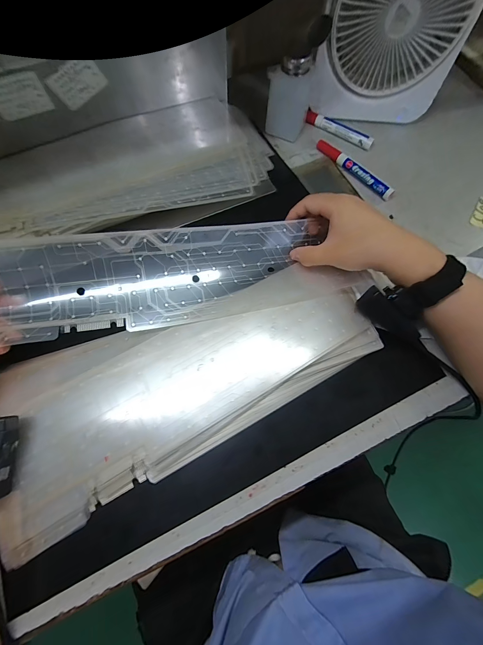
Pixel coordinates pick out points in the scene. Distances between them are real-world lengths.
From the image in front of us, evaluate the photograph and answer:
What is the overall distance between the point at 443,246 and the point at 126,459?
1.575 feet

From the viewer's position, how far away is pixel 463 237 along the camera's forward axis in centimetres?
38.5

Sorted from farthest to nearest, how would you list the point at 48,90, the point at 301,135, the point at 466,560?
1. the point at 466,560
2. the point at 301,135
3. the point at 48,90

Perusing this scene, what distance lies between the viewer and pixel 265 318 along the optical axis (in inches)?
12.17

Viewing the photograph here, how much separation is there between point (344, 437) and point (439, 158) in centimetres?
45.0

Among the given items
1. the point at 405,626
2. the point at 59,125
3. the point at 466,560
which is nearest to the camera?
the point at 405,626

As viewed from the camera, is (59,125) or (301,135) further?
(301,135)

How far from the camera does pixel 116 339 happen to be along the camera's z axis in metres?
0.31

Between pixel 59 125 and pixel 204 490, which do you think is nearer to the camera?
pixel 204 490

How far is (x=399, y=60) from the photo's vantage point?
38.7 centimetres

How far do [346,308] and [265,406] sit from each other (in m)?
0.14

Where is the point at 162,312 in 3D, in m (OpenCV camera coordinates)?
(-0.089, -0.011, 0.307)

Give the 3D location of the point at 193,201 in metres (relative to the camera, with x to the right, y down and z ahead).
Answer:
(-0.060, -0.153, 0.345)

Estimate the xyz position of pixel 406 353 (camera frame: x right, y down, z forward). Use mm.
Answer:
(188, 36, 308)

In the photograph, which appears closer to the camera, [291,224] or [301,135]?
[291,224]

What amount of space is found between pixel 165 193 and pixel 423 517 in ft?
4.98

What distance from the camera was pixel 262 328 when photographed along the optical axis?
305 millimetres

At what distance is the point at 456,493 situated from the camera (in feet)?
3.41

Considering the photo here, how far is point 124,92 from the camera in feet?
1.23

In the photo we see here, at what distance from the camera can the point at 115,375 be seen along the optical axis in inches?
11.28

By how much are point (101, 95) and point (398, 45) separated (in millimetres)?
406

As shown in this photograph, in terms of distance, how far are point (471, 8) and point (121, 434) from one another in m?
0.64

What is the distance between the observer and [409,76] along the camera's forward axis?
1.316 ft
